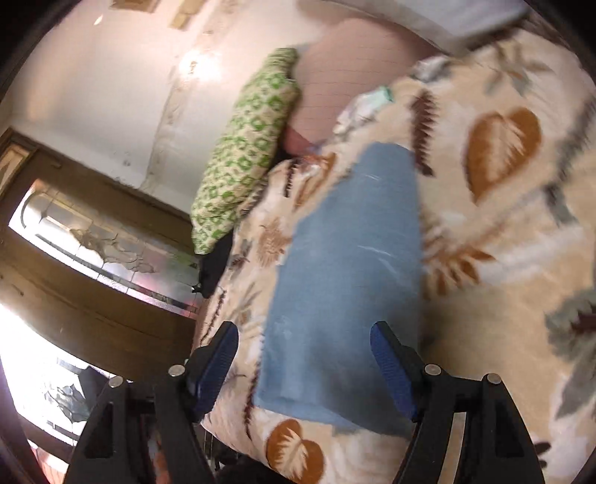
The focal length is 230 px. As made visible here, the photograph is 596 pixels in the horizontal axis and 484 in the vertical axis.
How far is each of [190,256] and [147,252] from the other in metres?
0.266

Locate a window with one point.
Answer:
(93, 242)

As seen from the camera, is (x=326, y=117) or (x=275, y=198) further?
(x=275, y=198)

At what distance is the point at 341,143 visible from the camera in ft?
1.567

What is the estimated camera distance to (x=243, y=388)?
0.388 m

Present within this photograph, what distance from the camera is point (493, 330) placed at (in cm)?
13.0

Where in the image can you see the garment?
[350, 276]

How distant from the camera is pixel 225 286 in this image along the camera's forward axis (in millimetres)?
696

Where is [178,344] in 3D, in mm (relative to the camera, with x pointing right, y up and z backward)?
(-643, -422, -1008)

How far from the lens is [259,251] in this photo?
59.0 cm

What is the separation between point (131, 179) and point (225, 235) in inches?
37.41

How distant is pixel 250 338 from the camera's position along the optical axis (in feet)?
1.424

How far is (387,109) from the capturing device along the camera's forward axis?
1.242ft

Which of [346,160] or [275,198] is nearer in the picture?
[346,160]

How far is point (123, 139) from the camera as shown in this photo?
849mm

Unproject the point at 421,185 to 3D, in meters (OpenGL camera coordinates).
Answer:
(0.153, 0.098, -0.255)

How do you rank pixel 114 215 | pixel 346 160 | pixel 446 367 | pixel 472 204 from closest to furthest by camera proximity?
pixel 446 367 → pixel 472 204 → pixel 346 160 → pixel 114 215

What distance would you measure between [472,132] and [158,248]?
1388 mm

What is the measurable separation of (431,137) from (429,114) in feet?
0.210
